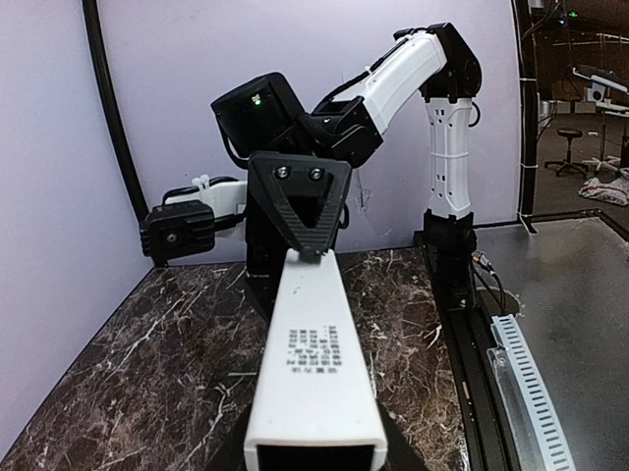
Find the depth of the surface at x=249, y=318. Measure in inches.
24.5
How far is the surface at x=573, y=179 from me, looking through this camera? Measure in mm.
2739
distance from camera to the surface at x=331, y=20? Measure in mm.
614
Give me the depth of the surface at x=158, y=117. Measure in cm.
77.4
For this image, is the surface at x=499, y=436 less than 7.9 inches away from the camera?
No.
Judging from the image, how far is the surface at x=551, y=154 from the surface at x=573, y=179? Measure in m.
0.599
